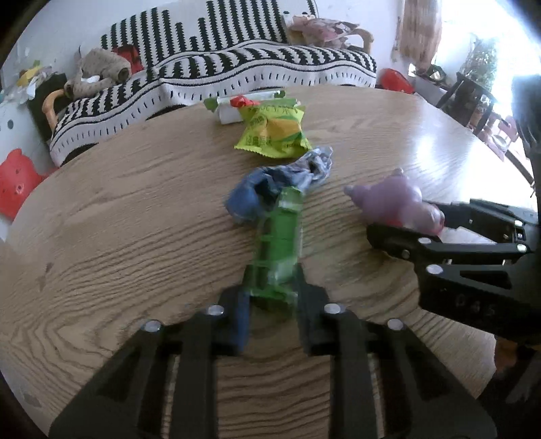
distance camera the spot at (304, 387)
Reply in plain English. Answer: I'd say 3.4 inches.
Report the point-to-point distance between the spot at (267, 315) and the spot at (211, 116). Reply in plain English. Answer: 11.5 inches
What's the z-distance of the spot at (148, 133) from the camera? Reply in plain English. Answer: Looks like 10.7 inches.
Would you say the spot at (211, 116) lies more than 4.5 inches from where the camera is? Reply YES or NO. Answer: YES
Less than 5 inches between the lens and the spot at (103, 159)? Reply YES or NO. Answer: NO
The spot at (422, 136) farther than the spot at (267, 315) by? Reply in plain English. Answer: Just about 5.7 inches.
distance from camera to the spot at (204, 142)? Reply in plain English. Answer: 9.3 inches or so.
